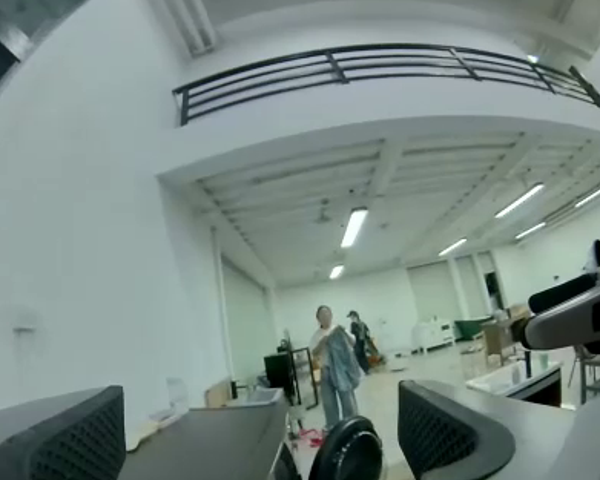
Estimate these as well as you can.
distance camera the point at (x=326, y=447)
Reply in plain English.
Measured from the camera, the point at (x=326, y=447) is 2.1ft away.
Let me know the depth of the point at (x=151, y=305). Reply in plain English.
The distance from the camera to the point at (x=151, y=305) comes out to 3.9ft.
Is the point at (x=448, y=149) nearer to the camera than the point at (x=218, y=356), or the other way round? Reply in plain English.
From the camera's viewpoint, the closer of the point at (x=218, y=356) and the point at (x=448, y=149) is the point at (x=218, y=356).
how far the point at (x=151, y=305) from the point at (x=326, y=447)
Reply in plain English.
The vector from the point at (x=151, y=305) to the point at (x=326, y=447) has a length of 4.0ft.
Depth to the point at (x=418, y=385), please. Reply in plain English.
The point at (x=418, y=385) appears at a camera distance of 0.3ft.
How much farther from the camera is the point at (x=433, y=187) than the point at (x=152, y=180)? Reply in plain English.
Depth-wise, the point at (x=433, y=187) exceeds the point at (x=152, y=180) by 5.3ft.
Please estimate how far the point at (x=418, y=385) lies from the point at (x=433, y=187). Reply in plain English.
Measured in 3D, the distance from the point at (x=418, y=385) to the point at (x=433, y=187) is 12.0ft.
Please estimate how far the point at (x=448, y=149) lies from the point at (x=218, y=356). Reply in plain English.
From the point at (x=448, y=149) to the point at (x=218, y=356) it is 10.9ft.
